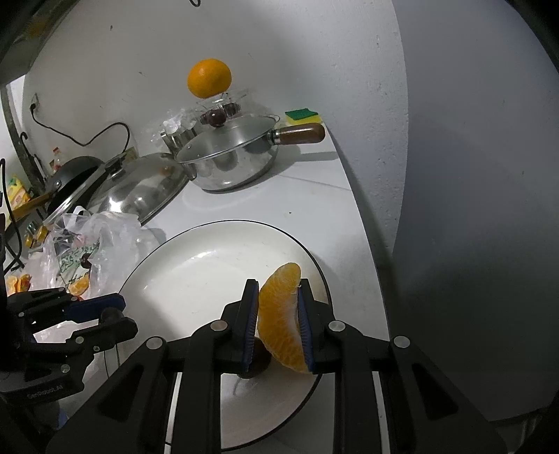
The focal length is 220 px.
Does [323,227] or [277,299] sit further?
[323,227]

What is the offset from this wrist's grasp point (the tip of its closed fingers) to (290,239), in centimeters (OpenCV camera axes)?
(0.9, -2.9, 2.8)

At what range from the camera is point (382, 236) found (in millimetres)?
782

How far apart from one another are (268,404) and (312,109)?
589mm

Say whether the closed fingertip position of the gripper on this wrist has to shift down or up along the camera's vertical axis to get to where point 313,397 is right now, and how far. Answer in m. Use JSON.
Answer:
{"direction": "down", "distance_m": 0.066}

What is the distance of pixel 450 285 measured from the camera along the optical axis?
25.0cm

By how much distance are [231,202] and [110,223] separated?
0.552ft

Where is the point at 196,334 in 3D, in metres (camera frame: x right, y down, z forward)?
(-0.031, 0.041, 0.072)

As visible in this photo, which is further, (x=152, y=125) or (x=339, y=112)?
(x=152, y=125)

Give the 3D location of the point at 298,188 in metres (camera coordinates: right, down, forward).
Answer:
(0.028, -0.052, 0.270)

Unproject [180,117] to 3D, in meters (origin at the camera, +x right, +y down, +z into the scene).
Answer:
(-0.231, -0.267, 0.433)

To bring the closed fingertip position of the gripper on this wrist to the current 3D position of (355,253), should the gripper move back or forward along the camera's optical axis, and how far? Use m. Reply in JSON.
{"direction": "forward", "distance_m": 0.048}

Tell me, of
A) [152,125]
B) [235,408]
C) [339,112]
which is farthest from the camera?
[152,125]

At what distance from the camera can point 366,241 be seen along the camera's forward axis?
0.18 meters

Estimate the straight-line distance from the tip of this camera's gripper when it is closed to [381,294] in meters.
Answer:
0.08

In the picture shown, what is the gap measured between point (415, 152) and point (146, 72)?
0.72 m

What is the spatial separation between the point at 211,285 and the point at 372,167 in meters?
0.59

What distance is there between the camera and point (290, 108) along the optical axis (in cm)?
50.5

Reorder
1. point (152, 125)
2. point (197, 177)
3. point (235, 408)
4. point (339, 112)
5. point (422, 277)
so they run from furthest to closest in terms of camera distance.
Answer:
point (152, 125)
point (339, 112)
point (422, 277)
point (197, 177)
point (235, 408)

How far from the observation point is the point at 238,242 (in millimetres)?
190

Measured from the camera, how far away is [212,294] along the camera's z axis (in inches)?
6.68

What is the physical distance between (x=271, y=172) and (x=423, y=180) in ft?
0.87

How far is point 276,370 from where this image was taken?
0.357ft

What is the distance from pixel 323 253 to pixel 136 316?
0.18 meters

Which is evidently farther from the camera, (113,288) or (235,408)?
(113,288)

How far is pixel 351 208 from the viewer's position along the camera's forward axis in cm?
21.9

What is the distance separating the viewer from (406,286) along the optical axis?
44.6 centimetres
